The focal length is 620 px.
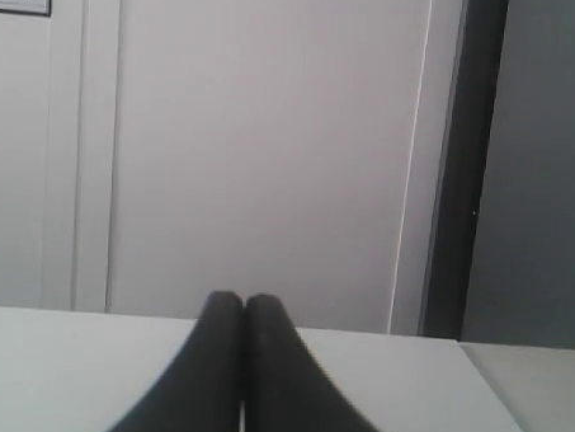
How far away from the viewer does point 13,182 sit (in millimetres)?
1000

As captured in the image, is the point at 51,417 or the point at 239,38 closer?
the point at 51,417

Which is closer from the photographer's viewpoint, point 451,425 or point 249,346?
point 249,346

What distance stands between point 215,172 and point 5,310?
0.409 metres

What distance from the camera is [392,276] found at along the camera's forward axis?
1.056 m

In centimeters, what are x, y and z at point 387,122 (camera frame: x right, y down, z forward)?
(16.0, -15.0, 100.7)

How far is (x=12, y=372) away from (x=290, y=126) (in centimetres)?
57.3

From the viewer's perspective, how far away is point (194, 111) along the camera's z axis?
0.987 m

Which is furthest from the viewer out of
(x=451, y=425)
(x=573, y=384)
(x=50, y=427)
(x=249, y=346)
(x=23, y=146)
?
(x=23, y=146)

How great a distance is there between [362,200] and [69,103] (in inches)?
19.59

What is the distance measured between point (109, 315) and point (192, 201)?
13.31 inches

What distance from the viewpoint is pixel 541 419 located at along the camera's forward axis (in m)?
0.603

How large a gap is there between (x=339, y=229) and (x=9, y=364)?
576mm

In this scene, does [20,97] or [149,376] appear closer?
[149,376]

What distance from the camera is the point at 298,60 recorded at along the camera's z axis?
0.983 m

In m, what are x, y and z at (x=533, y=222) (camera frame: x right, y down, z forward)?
(0.352, 0.008, 0.935)

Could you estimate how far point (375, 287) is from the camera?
1056 mm

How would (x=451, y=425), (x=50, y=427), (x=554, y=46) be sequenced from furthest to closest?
(x=554, y=46), (x=451, y=425), (x=50, y=427)

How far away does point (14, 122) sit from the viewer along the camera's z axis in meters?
0.979

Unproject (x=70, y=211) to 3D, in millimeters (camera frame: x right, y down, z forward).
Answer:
(-358, -7, 1015)

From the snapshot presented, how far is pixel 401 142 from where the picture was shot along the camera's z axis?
3.322ft

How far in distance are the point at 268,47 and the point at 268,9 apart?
0.059 meters

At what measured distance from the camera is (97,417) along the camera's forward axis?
20.61 inches
